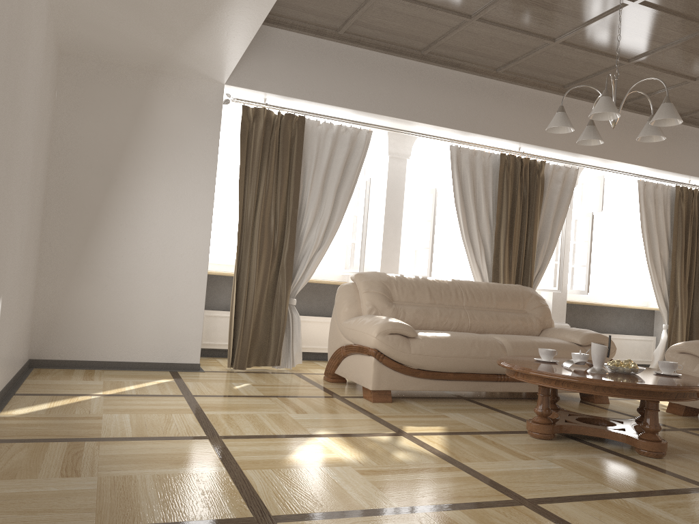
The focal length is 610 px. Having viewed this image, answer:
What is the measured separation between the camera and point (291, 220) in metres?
5.18

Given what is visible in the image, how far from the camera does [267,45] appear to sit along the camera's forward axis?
5001mm

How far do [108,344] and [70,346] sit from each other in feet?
0.85

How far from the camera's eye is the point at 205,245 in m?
4.80

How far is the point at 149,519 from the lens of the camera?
1840 millimetres

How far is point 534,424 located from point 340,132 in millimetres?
3141

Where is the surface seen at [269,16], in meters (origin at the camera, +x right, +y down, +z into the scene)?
(-0.64, -1.99, 4.88)

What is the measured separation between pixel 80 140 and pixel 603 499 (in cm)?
408

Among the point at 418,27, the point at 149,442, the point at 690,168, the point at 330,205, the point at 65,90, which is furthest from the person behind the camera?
the point at 690,168

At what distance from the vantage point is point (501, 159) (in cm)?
597

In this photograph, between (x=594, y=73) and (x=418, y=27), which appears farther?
(x=594, y=73)

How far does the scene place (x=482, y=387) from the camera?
4.36 meters

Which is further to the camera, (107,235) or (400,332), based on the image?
(107,235)

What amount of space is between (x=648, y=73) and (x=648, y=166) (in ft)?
4.44

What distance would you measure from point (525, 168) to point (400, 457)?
4.12 m

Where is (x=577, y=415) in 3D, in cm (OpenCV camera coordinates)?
(140, 94, 371)

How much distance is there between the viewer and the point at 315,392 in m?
4.24

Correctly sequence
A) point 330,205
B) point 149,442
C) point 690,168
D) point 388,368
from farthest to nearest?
point 690,168 → point 330,205 → point 388,368 → point 149,442

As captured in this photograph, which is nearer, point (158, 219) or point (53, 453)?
point (53, 453)

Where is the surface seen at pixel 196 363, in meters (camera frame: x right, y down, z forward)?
(-1.20, 0.80, 4.77)

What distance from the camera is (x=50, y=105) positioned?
4.17 m

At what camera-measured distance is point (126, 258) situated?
458 cm

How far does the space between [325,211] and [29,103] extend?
8.60 ft
